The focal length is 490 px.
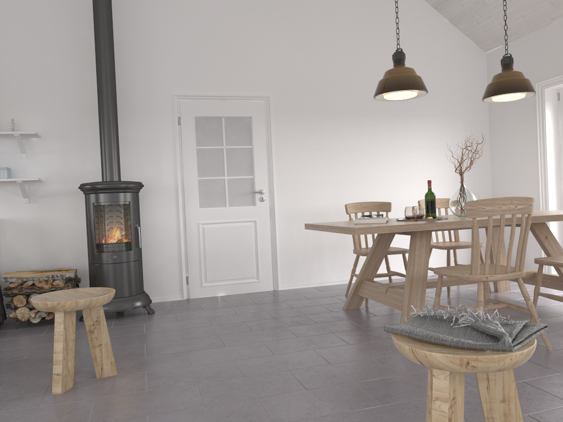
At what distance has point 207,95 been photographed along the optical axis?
16.3 ft

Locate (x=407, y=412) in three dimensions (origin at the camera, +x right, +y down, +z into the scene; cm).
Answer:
(54, 87, 210)

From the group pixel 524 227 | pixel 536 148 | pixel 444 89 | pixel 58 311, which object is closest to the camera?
pixel 58 311

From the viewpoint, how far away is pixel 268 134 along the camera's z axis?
5.18 meters

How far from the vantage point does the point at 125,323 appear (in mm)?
3988

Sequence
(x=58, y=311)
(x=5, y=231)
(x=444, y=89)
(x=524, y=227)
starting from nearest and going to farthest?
(x=58, y=311) → (x=524, y=227) → (x=5, y=231) → (x=444, y=89)

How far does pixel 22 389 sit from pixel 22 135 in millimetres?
2610

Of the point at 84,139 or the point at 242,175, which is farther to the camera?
the point at 242,175

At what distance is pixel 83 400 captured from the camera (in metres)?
2.41

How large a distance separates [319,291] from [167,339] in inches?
77.6

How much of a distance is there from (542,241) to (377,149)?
2.21 m

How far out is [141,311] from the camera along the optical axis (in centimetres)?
446

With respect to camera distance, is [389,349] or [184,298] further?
[184,298]

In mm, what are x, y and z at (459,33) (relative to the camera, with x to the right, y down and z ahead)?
(2132, -2119, 5825)

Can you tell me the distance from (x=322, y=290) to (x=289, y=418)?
2.98 meters

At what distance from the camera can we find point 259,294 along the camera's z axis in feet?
16.5

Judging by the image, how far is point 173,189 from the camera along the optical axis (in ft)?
16.1

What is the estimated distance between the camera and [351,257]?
5441 millimetres

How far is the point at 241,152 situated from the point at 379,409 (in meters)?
3.44

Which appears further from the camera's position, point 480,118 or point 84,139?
point 480,118

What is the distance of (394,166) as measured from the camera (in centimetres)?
559

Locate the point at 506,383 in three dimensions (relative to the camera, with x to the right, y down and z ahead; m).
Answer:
(0.70, 0.53, 1.51)

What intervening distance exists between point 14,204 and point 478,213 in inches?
157
